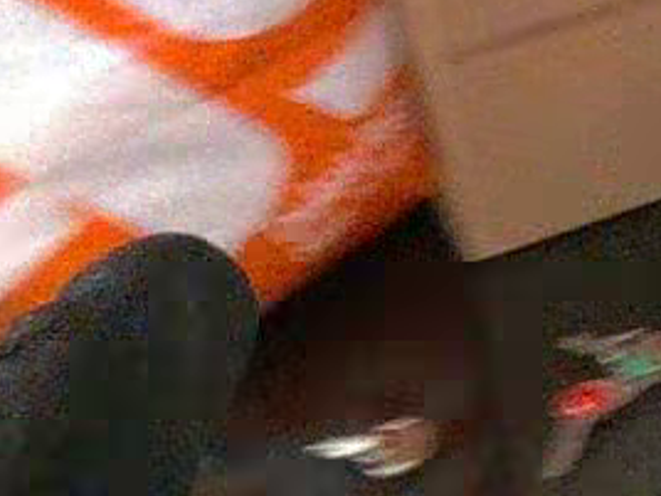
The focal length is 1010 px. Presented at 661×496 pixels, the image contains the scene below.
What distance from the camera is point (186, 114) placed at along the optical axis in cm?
46.6

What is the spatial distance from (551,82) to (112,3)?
21.0cm

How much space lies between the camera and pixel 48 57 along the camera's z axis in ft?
1.422

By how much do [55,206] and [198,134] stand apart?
69 millimetres

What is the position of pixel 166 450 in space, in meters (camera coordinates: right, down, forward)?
(-0.013, 0.016, 0.084)

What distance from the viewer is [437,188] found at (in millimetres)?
561

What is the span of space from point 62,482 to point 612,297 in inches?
17.98

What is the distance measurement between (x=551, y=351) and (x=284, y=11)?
0.205 metres

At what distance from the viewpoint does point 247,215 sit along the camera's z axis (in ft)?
1.648

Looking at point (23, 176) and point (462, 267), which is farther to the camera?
point (462, 267)

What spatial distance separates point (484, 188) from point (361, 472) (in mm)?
161

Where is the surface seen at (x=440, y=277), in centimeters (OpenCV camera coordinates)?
(6.0, 1.6, 54.8)

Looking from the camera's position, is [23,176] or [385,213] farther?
[385,213]

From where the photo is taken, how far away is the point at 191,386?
0.089m

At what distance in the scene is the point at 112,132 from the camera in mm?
455

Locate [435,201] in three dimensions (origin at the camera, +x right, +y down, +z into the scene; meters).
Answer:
(0.062, -0.027, 0.584)

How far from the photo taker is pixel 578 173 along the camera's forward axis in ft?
1.734

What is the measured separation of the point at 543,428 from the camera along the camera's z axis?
1.472ft

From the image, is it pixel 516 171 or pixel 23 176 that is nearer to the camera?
pixel 23 176

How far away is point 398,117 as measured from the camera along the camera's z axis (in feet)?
1.749

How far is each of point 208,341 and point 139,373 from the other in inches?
0.54
